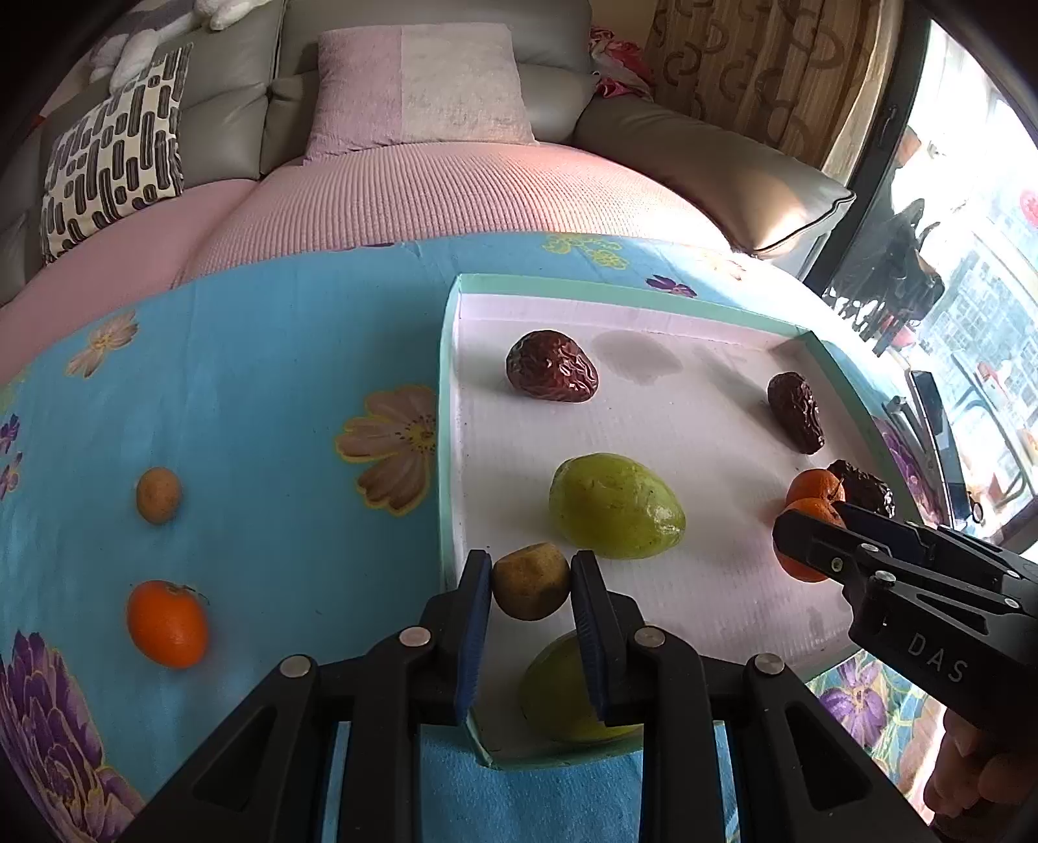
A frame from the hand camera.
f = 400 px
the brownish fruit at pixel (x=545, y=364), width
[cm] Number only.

4.4

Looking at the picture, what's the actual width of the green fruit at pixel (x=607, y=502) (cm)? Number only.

3.5

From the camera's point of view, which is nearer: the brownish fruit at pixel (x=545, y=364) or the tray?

brownish fruit

